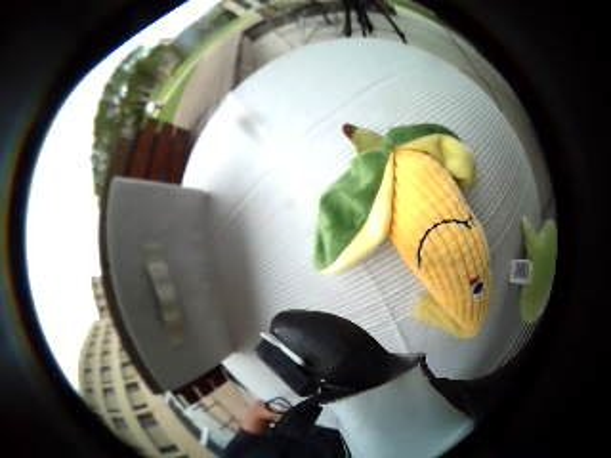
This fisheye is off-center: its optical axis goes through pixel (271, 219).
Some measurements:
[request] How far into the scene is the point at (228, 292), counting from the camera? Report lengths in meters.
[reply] Estimated at 0.208m.
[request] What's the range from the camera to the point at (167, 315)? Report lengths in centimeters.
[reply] It's about 15.1cm away.
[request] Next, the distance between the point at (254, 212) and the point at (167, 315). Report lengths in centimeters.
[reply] Best guess: 19.0cm.
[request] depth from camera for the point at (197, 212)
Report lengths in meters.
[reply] That's 0.217m.
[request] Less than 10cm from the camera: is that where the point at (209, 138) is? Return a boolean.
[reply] false
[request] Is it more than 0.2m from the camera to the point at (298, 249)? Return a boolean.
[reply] false
